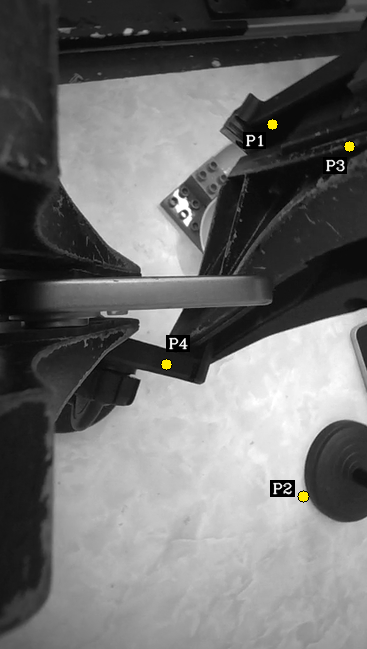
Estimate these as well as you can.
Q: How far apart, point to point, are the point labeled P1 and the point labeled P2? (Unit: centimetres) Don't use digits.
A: Forty-one centimetres
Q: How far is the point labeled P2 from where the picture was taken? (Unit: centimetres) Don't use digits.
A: Forty-three centimetres
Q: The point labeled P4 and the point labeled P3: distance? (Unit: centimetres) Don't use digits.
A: Ten centimetres
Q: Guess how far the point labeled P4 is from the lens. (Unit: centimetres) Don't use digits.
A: Sixteen centimetres
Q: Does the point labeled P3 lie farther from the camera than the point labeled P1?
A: Nope
